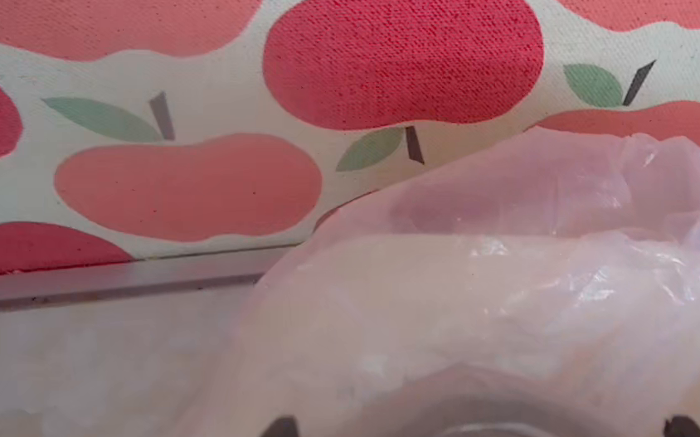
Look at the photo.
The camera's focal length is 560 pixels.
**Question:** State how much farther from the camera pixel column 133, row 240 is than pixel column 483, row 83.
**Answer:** Roughly 6.1 in.

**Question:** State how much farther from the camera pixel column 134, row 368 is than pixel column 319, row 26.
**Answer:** Roughly 5.8 in.

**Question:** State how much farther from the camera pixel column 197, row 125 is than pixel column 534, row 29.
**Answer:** Roughly 3.1 in.

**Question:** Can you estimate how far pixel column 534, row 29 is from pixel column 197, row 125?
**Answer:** Roughly 9.4 in.

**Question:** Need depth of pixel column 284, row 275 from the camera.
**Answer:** Roughly 8.2 in.

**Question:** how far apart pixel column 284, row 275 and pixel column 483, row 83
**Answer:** Roughly 9.2 in.

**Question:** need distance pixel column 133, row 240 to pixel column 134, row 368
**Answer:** Roughly 4.0 in.

